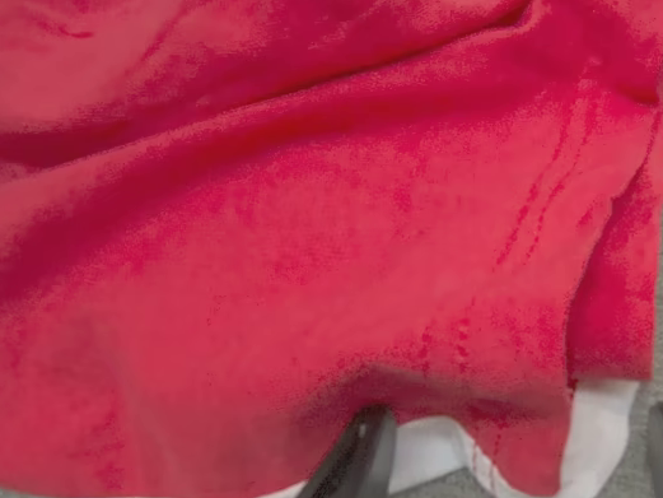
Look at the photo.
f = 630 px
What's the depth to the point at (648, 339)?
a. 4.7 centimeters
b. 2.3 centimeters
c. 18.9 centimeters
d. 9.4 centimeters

d.

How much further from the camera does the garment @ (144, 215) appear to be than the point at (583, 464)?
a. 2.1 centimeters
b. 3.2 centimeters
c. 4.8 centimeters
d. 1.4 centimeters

c.

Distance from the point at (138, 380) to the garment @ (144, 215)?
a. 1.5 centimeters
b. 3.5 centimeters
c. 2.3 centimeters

b.

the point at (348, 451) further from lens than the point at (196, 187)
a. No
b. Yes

a.

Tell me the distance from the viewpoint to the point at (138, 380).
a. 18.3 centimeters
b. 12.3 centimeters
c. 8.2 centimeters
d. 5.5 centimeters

b.

